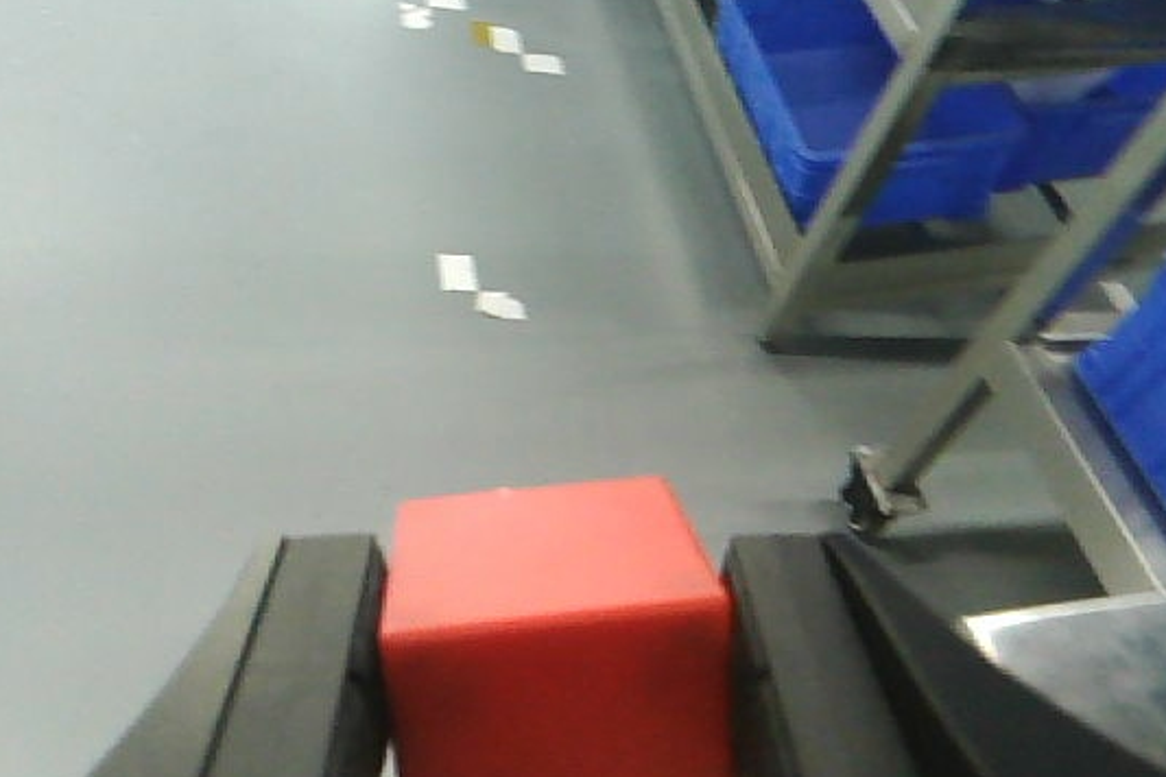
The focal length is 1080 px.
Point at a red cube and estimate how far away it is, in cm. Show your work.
Pixel: (555, 631)
Endpoints: (388, 686), (727, 676)
Apparent size = √((727 - 388)² + (686 - 676)²) = 339 px
Actual size ≈ 3.2 cm
Depth = focal length · actual size / apparent size = 1080 · 3.2 / 339 = 10.2 cm
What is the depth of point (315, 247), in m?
1.466
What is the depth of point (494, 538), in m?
0.114
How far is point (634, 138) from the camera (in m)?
1.782
